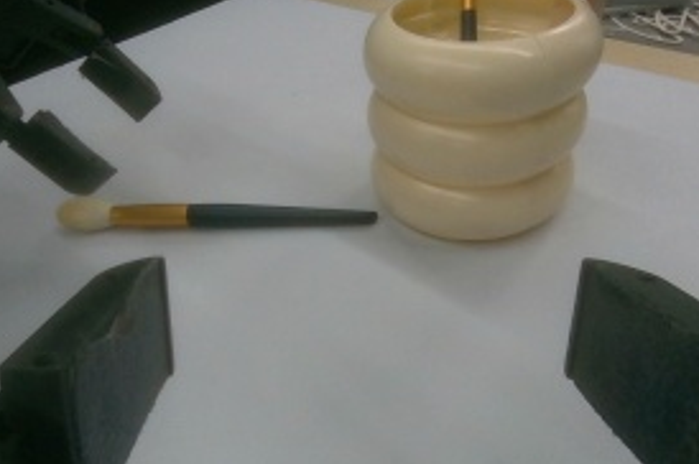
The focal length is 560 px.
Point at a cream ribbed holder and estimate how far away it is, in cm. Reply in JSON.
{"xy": [478, 103], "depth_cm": 22.3}
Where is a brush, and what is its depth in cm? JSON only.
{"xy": [88, 212], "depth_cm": 31.1}
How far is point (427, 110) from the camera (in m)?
0.235
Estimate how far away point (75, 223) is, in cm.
31.2
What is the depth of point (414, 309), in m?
0.249
